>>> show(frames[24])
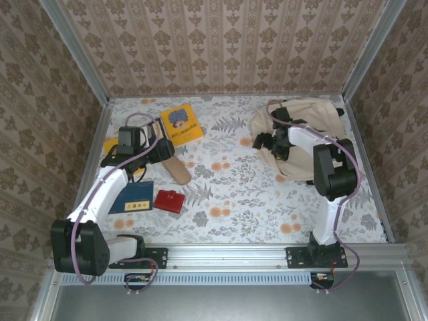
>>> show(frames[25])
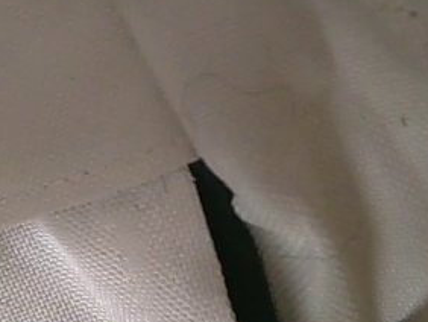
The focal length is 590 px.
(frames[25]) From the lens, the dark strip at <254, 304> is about 10.7 centimetres away.
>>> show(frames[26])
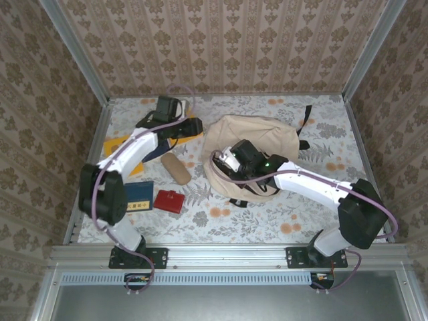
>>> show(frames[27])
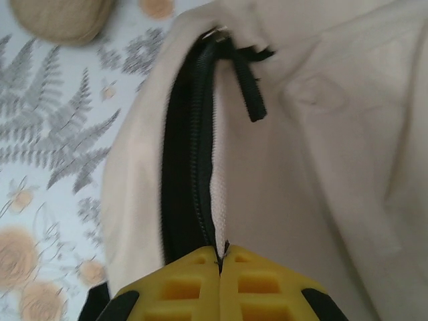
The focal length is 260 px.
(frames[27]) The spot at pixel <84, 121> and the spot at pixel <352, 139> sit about 21.7 centimetres from each other.
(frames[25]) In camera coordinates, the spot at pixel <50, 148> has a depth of 9.6 centimetres.
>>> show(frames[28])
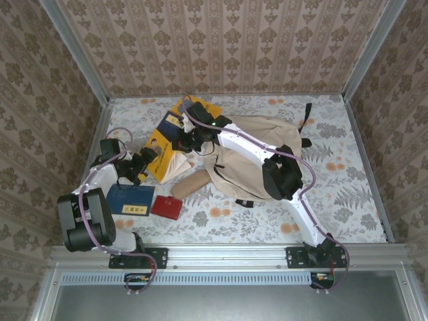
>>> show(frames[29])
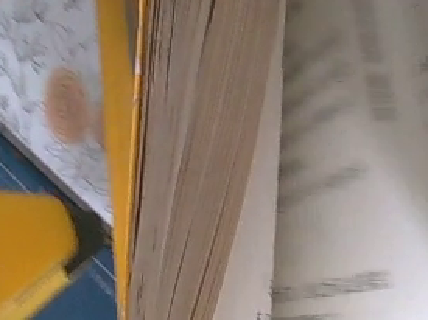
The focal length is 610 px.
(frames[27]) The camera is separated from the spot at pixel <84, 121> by 20.2 centimetres.
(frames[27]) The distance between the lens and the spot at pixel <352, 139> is 21.6 centimetres.
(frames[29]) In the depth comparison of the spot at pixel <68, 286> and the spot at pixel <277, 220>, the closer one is the spot at pixel <277, 220>.
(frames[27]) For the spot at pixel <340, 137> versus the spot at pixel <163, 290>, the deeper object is the spot at pixel <340, 137>.
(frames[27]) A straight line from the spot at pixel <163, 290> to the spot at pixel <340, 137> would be 19.6 centimetres long.
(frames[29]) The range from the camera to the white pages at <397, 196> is 19.2 centimetres.
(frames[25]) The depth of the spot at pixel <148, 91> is 9.7 centimetres.
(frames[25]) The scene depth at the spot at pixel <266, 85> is 9.5 centimetres.
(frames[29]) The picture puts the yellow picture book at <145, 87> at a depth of 9.4 centimetres.
